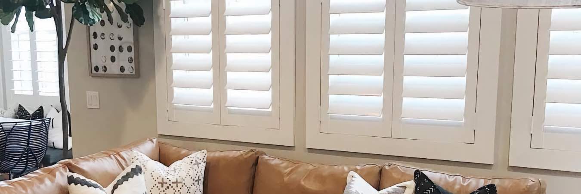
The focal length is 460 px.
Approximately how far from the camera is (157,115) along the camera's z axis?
262cm

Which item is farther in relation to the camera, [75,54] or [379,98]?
[75,54]

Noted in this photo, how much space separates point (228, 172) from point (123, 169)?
0.49 m

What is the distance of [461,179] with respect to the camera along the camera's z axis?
6.21 feet

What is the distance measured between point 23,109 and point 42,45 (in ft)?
2.33

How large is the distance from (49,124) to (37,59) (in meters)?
1.09

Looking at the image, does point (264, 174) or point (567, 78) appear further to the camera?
point (264, 174)

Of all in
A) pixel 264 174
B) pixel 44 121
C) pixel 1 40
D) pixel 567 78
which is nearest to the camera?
pixel 567 78

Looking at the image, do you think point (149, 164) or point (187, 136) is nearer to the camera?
point (149, 164)

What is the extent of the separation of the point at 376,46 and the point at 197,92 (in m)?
1.01

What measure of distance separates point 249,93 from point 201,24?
1.45 feet

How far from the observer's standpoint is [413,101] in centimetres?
210

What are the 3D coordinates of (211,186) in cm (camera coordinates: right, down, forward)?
(-38, 44, 226)

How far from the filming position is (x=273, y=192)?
213cm

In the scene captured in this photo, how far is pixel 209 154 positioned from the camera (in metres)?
2.32

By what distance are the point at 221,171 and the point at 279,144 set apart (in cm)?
33

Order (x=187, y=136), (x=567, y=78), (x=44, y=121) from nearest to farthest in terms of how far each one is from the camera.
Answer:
(x=567, y=78) < (x=187, y=136) < (x=44, y=121)

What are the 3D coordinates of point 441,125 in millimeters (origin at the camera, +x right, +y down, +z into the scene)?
(672, 126, 2061)

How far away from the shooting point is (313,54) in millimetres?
2234

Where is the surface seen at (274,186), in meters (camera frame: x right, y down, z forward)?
(-0.07, 0.41, 2.14)

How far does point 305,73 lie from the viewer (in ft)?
7.45

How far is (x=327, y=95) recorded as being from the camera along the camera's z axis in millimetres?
2232

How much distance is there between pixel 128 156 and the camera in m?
2.27
